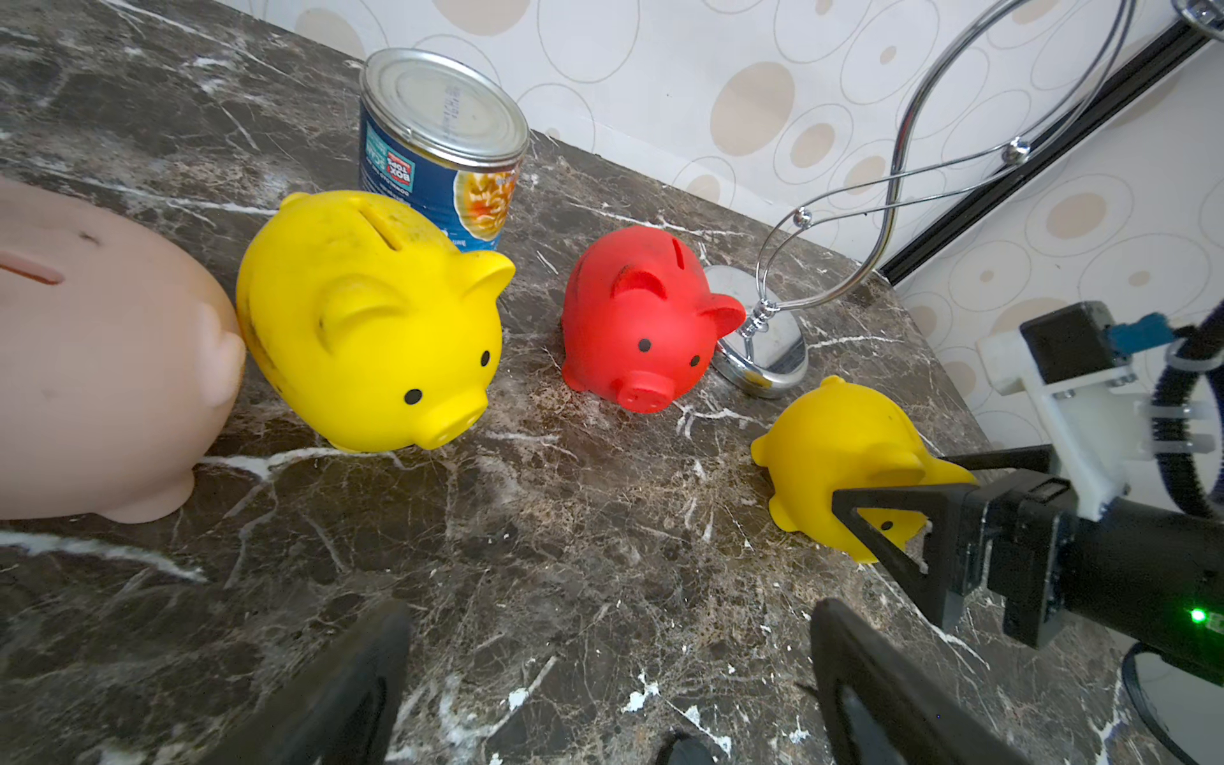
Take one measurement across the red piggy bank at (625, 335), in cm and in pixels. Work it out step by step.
True size ≈ 10.8 cm
Endpoints: (583, 390), (691, 251)
Size in the image = sqrt((691 - 583)^2 + (390 - 251)^2) = 176 px
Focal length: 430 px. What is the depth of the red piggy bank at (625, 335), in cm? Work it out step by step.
Distance from the camera = focal length * true size / size in the image = 430 * 10.8 / 176 = 26.4 cm
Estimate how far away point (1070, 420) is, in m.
0.201
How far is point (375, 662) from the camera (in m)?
0.081
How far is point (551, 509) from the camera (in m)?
0.256
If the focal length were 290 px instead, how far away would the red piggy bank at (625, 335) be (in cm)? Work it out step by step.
Distance from the camera = focal length * true size / size in the image = 290 * 10.8 / 176 = 17.8 cm
